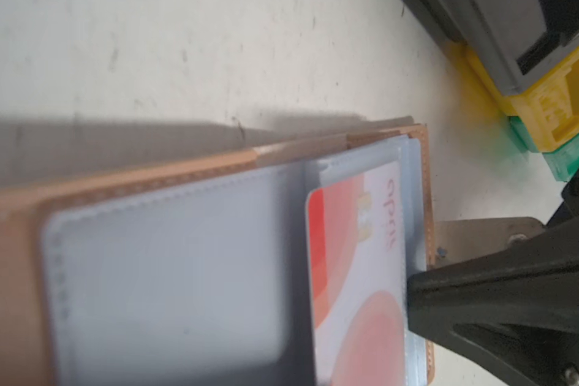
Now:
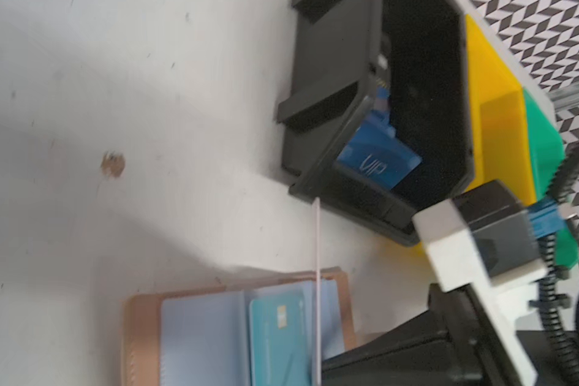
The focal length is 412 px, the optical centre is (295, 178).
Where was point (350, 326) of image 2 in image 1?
[430, 214]
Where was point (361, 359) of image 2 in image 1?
[492, 280]
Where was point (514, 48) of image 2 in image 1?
out of view
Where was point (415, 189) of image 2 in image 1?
[543, 2]
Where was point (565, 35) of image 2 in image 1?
out of view
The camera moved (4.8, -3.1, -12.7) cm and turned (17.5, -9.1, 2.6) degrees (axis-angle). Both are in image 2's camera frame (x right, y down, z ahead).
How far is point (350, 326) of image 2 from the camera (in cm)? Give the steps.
Same point in image 1: (430, 214)
Lens distortion: small, but non-square pixels can throw off triangulation
Depth ≈ 27.8 cm
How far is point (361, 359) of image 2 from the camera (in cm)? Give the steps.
Same point in image 1: (492, 280)
Lens distortion: small, but non-square pixels can throw off triangulation
Depth ≈ 23.3 cm
